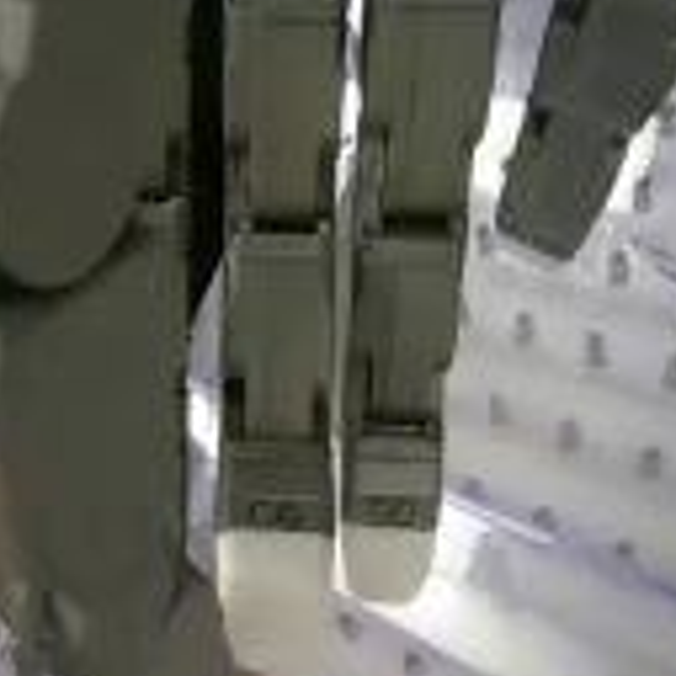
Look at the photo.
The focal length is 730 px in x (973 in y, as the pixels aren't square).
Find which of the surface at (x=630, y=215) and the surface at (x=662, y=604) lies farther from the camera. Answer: the surface at (x=630, y=215)
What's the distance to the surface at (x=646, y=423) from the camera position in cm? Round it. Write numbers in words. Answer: twenty-five centimetres
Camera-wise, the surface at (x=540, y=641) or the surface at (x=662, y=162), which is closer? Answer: the surface at (x=540, y=641)
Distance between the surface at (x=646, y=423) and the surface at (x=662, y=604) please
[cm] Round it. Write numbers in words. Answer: five centimetres
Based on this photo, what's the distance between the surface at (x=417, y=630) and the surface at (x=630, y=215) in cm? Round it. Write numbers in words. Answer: fourteen centimetres
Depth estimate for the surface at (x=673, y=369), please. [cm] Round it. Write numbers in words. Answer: twenty-five centimetres
